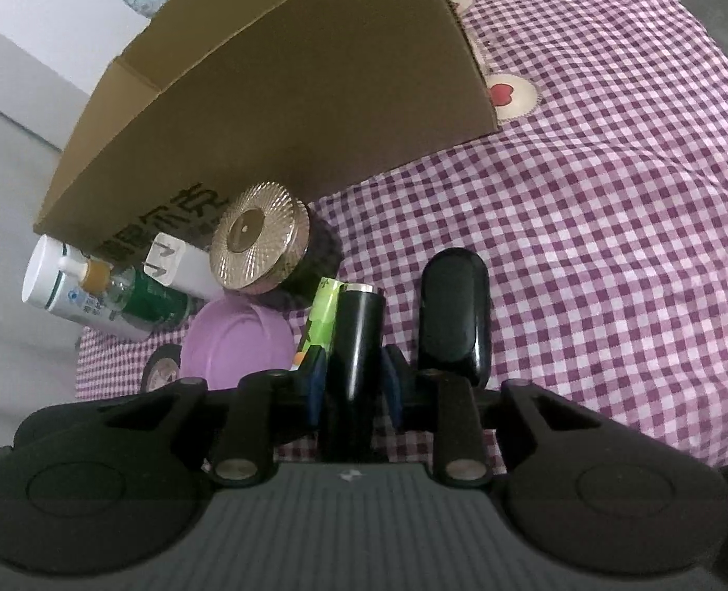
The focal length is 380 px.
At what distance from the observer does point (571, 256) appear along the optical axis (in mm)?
146

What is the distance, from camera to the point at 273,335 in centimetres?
18.8

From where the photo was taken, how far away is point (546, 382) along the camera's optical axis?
13.8 cm

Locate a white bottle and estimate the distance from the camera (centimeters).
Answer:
(64, 289), 20.9 centimeters

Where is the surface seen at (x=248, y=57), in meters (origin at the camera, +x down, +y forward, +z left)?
(-0.092, 0.126, 0.044)

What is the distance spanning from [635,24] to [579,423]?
9.21 inches

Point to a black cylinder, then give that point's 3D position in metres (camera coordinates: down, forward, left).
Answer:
(356, 331), at (0.013, 0.140, 0.002)

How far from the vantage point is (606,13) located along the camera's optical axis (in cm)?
15.8

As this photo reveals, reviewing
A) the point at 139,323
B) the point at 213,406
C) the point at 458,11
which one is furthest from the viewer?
the point at 139,323

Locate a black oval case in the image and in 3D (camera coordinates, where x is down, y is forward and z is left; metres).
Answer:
(456, 310), at (0.006, 0.149, -0.036)

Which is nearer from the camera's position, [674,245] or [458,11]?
[674,245]

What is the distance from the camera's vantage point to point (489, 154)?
0.575 feet

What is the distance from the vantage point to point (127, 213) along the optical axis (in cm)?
22.2

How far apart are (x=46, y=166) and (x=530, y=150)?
141.2 cm

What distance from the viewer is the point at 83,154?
26.5 cm

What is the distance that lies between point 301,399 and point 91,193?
0.203m

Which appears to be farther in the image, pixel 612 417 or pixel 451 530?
pixel 612 417

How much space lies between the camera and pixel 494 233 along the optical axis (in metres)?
0.167

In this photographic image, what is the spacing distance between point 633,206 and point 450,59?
0.329 ft

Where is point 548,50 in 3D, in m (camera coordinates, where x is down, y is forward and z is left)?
(-0.139, 0.173, -0.109)
